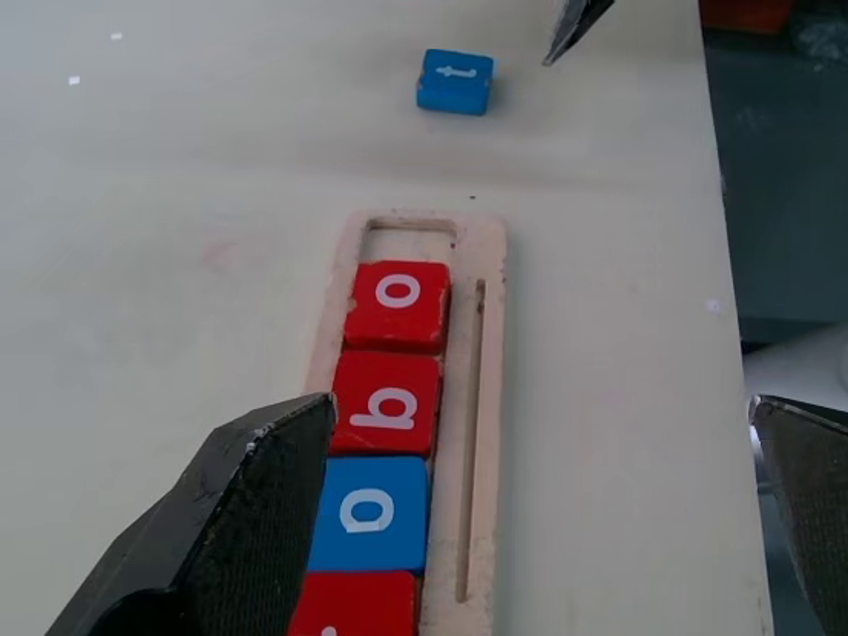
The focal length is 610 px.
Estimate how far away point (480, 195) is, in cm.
23.6
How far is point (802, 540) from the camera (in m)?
0.086
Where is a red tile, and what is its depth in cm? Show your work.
Pixel: (396, 314)
Opposite edges: (353, 303), (447, 309)
Size in pixels = sqrt((447 - 353)**2 + (309 - 303)**2) = 94 px
True size ~ 3.0 cm
Depth = focal length * true size / size in pixels = 610 * 3.0 / 94 = 19.5 cm
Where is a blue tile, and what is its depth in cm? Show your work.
Pixel: (373, 514)
Opposite edges: (368, 570), (369, 458)
Size in pixels = sqrt((369 - 368)**2 + (570 - 458)**2) = 112 px
True size ~ 3.0 cm
Depth = focal length * true size / size in pixels = 610 * 3.0 / 112 = 16.3 cm
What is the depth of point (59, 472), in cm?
17.2
